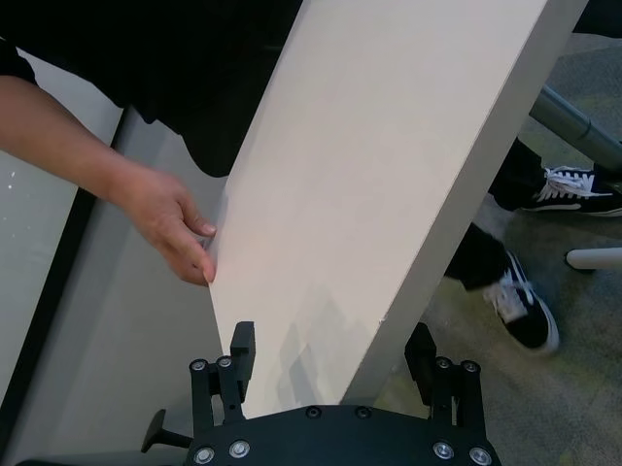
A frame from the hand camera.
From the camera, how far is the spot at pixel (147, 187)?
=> 41.6 centimeters.
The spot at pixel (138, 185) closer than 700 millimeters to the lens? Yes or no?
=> Yes.
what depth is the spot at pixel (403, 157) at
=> 15.6 centimeters.
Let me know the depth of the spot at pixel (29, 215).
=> 111.8 centimeters.
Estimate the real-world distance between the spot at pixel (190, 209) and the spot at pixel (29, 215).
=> 96.7 centimeters.
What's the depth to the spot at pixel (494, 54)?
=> 13.0 centimeters.
